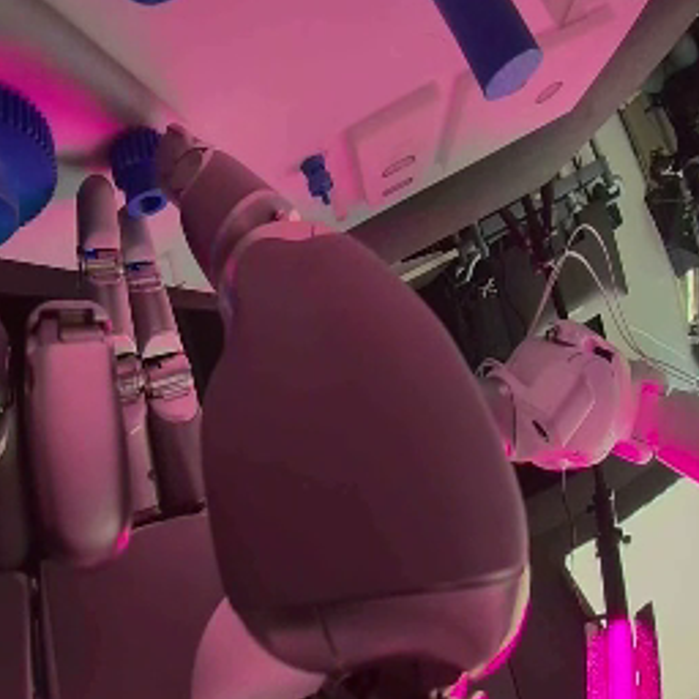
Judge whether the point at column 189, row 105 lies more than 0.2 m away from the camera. no
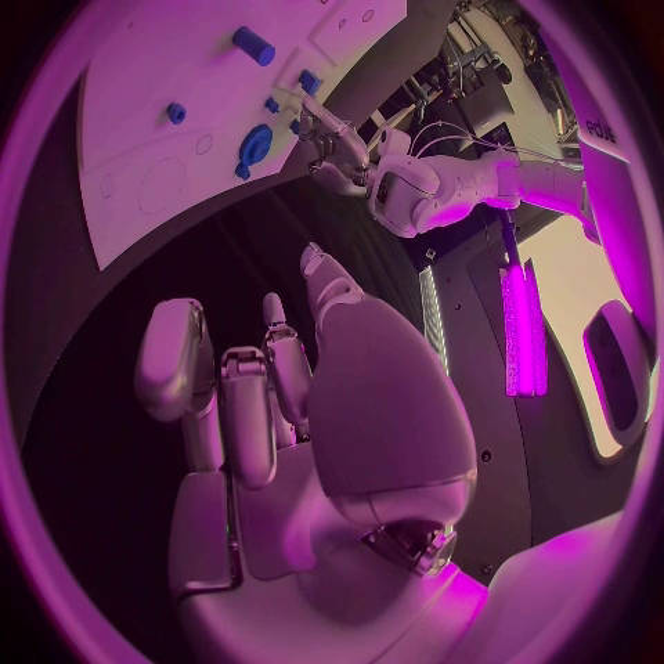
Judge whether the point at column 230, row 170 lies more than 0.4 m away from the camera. no
